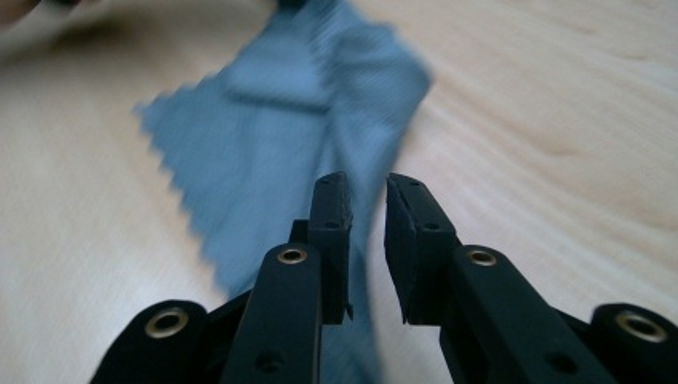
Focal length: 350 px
What's the distance between the zigzag-cut hem at x=179, y=188 and the point at x=467, y=287 in millimetres? Roughly is fine. Digits only. 138
What's the distance between the point at x=451, y=226 and the point at x=558, y=303 in millimetres? Roughly is fine. Digits only. 87
What's the distance between the point at x=287, y=325 and the point at x=626, y=34 in millimetres? Roughly is fine. Digits only. 281
What's the distance between the point at x=283, y=282 and the point at x=371, y=42 in millimetres? Roughly is fine. Digits only. 178
Taking 200 millimeters as the threshold, is the point at x=451, y=226 beyond it from the camera? True or false? false
What's the range from the camera to the zigzag-cut hem at x=179, y=188 in millimetres? Roughly is fine. Digits only. 160
Along the viewing direction, how far away is the point at x=467, y=287 in millimetres? Roughly is fine. Digits only. 63
